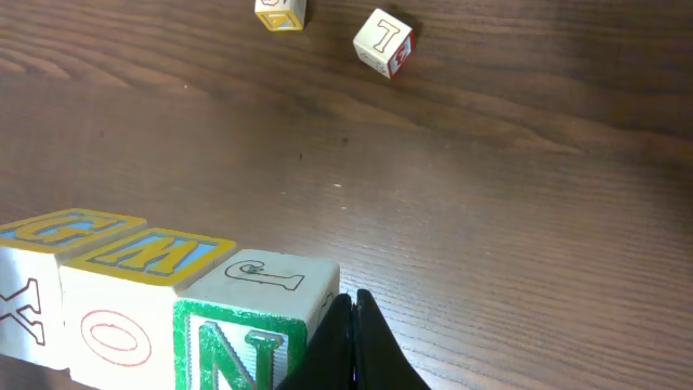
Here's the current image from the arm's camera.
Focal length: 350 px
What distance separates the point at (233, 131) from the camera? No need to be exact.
Approx. 29 centimetres.
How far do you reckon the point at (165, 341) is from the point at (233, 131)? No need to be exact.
Approx. 24 centimetres.
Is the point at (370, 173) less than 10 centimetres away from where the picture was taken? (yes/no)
No.
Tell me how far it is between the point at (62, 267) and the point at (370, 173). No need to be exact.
Approx. 21 centimetres.
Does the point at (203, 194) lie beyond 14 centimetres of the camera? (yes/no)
Yes.
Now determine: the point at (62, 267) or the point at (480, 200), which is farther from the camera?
The point at (480, 200).
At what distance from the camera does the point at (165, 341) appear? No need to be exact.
Approx. 8 centimetres.
